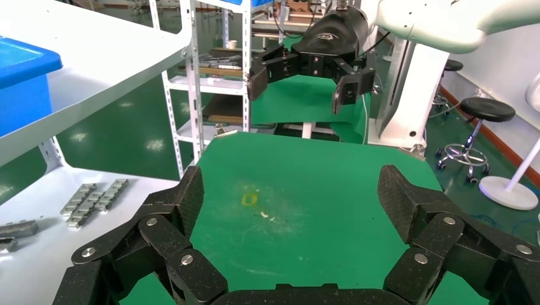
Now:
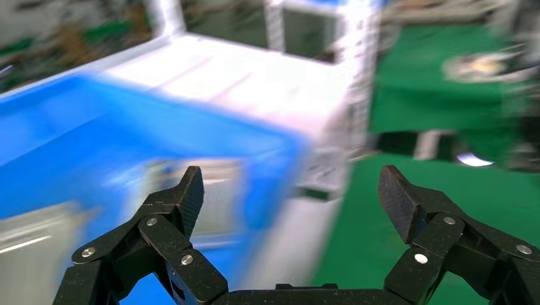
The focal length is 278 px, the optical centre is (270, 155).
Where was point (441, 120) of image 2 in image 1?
[312, 113]
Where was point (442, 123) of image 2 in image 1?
[314, 116]
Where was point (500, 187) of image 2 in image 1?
[335, 155]
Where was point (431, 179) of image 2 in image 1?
[280, 151]
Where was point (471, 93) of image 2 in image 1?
[333, 88]
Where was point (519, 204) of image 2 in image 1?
[346, 167]
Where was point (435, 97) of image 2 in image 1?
[307, 92]
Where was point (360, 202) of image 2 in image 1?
[210, 174]
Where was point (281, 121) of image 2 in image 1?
[91, 75]
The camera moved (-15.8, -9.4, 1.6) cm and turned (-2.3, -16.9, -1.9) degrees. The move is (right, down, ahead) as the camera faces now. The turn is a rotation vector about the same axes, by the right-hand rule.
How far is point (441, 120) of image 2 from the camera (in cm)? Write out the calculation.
In image 1: (312, 113)
Lens distortion: small
With the camera's turn undone = (312, 113) rotated by (2.3, 16.9, 1.9) degrees = (405, 100)
Parallax in x = 405 − 441 = -36 px
Pixels from centre = 405 − 270 = 135 px
Depth = (focal length × move right − pixels from centre × move ahead) ÷ parallax = (278 × (-15.8) − 135 × 1.6) ÷ (-36) = (-4392.4 − 216) ÷ (-36) = -4608.4 ÷ (-36) = 128.0 cm
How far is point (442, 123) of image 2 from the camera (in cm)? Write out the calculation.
In image 1: (314, 116)
Lens distortion: small
With the camera's turn undone = (314, 116) rotated by (2.3, 16.9, 1.9) degrees = (407, 103)
Parallax in x = 407 − 442 = -35 px
Pixels from centre = 407 − 270 = 137 px
Depth = (focal length × move right − pixels from centre × move ahead) ÷ parallax = (278 × (-15.8) − 137 × 1.6) ÷ (-35) = (-4392.4 − 219.2) ÷ (-35) = -4611.6 ÷ (-35) = 131.8 cm
